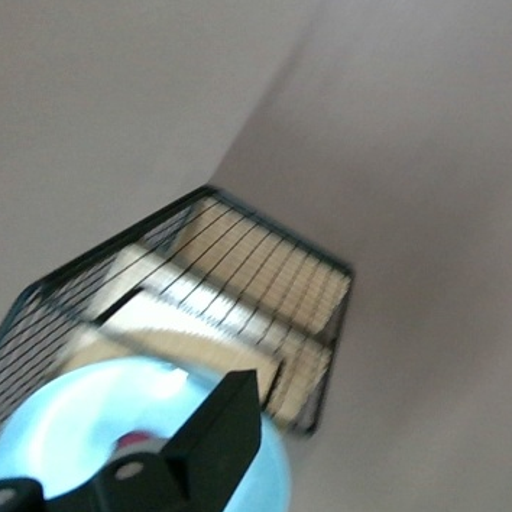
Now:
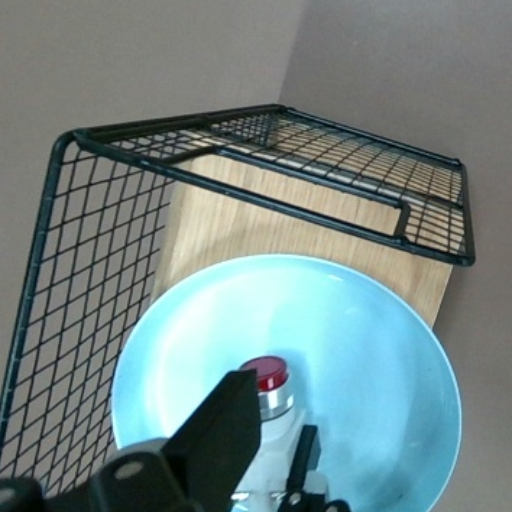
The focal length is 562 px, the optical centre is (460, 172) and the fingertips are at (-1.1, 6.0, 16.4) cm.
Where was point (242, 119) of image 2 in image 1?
[172, 217]
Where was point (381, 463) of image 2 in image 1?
out of view
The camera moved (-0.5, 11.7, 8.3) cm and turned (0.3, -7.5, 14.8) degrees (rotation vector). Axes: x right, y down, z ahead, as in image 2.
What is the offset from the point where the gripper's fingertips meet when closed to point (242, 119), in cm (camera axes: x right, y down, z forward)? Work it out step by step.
Same point in image 1: (172, 217)
Lens distortion: small
Corrected for the turn = (172, 217) rotated by (-0.3, 7.5, -14.8) degrees = (278, 277)
Shift in y = 277 - 119 = 158 px
Pixels from centre = 277 - 172 = 105 px
Depth = (focal length · move down - pixels from centre · move ahead) / shift = (562 · 11.7 - 105 · 8.3) / 158 = (6575.4 - 871.5) / 158 = 5703.9 / 158 = 36.1 cm
Right of the camera = (x - centre x) · depth / focal length = (242 - 460) · 36.1 / 562 = -14.0 cm
Down from the camera = (y - centre y) · depth / focal length = (119 - 172) · 36.1 / 562 = -3.4 cm
Offset = (right, down, depth) - fingertips = (-14.0, -3.4, 36.1) - (-1.1, 6.0, 16.4) = (-12.9, -9.4, 19.7) cm
Between the fingers? no
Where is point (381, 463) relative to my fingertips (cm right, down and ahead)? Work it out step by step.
Same point in image 1: out of view, so can't triangulate
Depth by eye ≈ 31.6 cm
Right of the camera = (x - centre x) · depth / focal length = (381 - 460) · 31.6 / 562 = -4.4 cm
Down from the camera = (y - centre y) · depth / focal length = (463 - 172) · 31.6 / 562 = 16.4 cm
Offset = (right, down, depth) - fingertips = (-4.4, 16.4, 31.6) - (-1.1, 6.0, 16.4) = (-3.3, 10.4, 15.2) cm
Between the fingers? no
